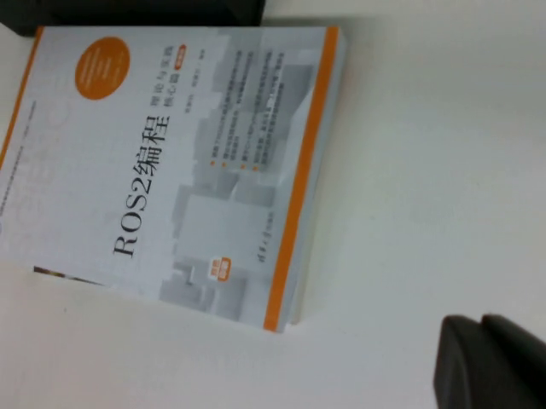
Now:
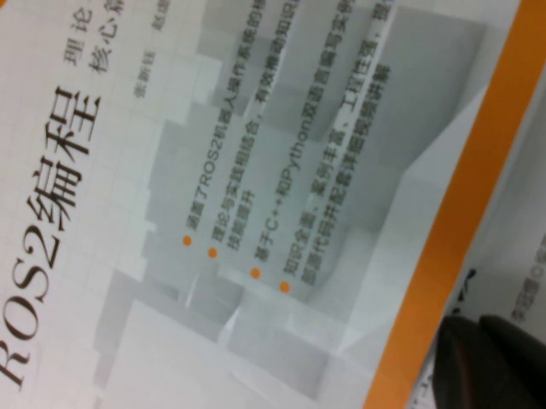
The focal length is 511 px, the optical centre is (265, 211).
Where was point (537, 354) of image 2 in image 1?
on the gripper
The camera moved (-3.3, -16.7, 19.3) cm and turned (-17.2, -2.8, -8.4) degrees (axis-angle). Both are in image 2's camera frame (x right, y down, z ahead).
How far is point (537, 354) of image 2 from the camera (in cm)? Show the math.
Match in image 1: it moves with the camera, so can't triangulate
Estimated depth ≈ 9.4 cm
